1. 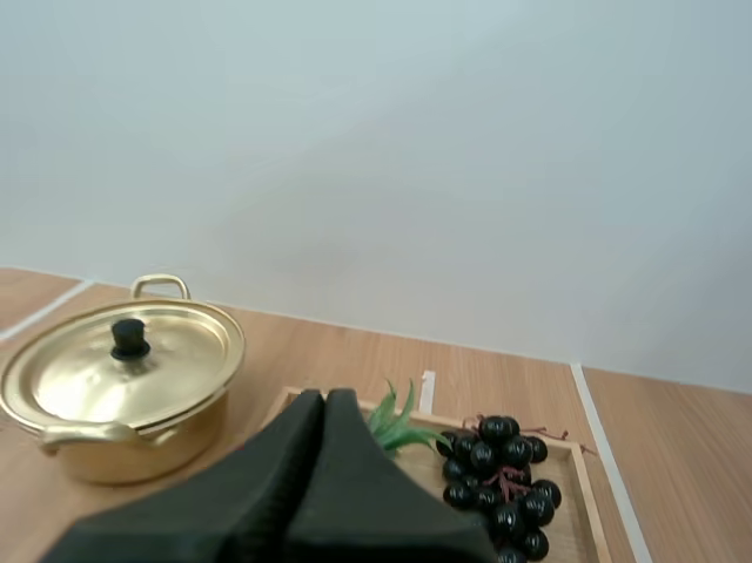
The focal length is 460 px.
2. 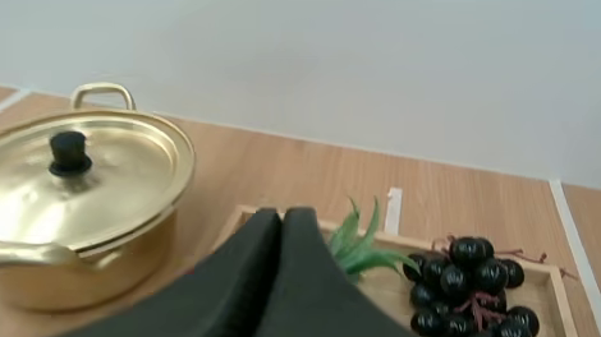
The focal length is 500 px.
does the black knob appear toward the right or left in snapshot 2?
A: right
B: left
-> B
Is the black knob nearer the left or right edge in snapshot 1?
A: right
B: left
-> B
